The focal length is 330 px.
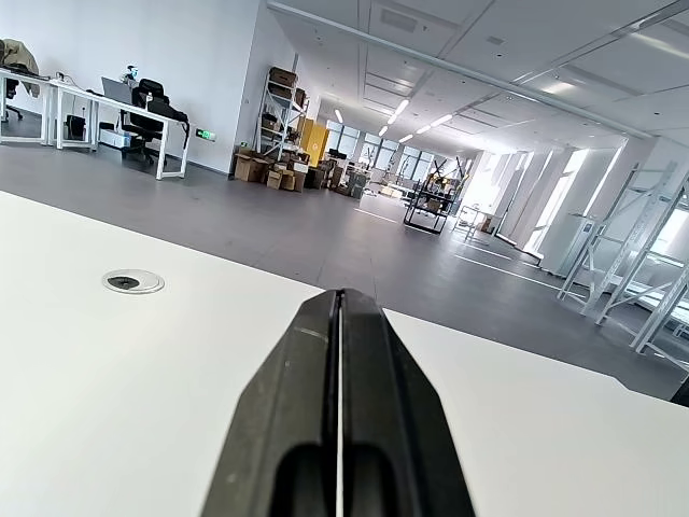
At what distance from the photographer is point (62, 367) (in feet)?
0.755

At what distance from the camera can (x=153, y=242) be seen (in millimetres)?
465

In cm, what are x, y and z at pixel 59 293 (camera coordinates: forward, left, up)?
(30.4, 26.5, -1.6)

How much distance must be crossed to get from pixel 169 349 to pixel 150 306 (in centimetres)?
7.3

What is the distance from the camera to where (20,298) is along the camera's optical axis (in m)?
0.281

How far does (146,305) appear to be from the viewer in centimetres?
32.8

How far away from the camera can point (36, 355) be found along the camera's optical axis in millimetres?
232

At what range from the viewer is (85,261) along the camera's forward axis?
367 mm

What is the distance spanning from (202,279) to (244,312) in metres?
0.084

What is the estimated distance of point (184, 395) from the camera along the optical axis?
240 mm

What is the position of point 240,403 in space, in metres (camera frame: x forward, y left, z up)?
(0.063, 0.020, -0.024)

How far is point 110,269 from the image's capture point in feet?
1.201

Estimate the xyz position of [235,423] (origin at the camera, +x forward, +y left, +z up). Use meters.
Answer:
(0.060, 0.020, -0.027)

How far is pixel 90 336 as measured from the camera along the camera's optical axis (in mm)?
266

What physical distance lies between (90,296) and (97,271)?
52 mm
